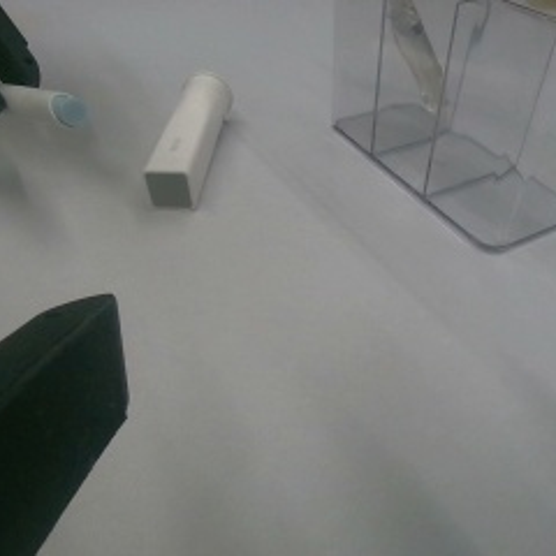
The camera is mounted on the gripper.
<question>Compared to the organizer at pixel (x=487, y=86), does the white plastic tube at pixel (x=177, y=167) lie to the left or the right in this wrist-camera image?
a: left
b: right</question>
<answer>a</answer>
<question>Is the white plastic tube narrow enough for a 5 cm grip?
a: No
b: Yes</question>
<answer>b</answer>
